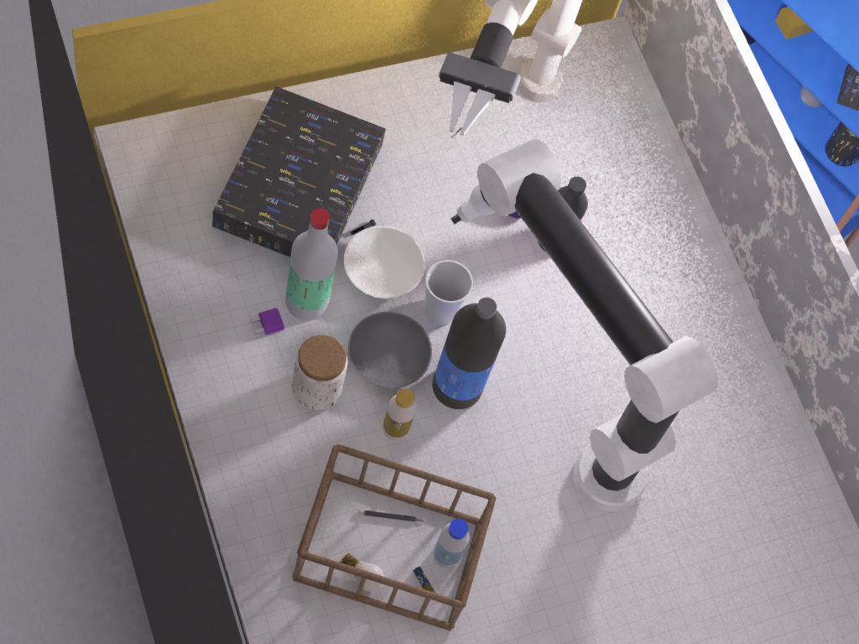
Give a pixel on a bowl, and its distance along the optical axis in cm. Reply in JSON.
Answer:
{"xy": [384, 262], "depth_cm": 297.4}

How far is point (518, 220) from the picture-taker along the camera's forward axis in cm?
305.3

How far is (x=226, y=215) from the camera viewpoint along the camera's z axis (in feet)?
9.555

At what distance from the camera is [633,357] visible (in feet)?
8.201

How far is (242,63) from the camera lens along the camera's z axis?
3.086 m

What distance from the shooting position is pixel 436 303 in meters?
2.855

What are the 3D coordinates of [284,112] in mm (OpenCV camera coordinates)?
(-260, -376, 3020)

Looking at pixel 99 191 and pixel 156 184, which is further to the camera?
pixel 156 184

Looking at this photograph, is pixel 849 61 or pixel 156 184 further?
pixel 849 61

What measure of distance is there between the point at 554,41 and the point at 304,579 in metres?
1.057

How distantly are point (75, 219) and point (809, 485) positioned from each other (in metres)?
1.333

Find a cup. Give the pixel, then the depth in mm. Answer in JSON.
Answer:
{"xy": [446, 290], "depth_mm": 2942}

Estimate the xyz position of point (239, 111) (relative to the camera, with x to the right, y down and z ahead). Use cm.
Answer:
(-34.7, -38.4, 307.4)

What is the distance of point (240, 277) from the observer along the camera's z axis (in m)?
2.927

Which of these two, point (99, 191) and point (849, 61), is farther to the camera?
point (849, 61)

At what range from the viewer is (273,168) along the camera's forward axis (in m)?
2.966

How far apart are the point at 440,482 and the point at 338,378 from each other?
0.245m

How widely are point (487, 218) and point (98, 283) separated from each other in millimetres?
742

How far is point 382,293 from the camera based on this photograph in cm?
294.1
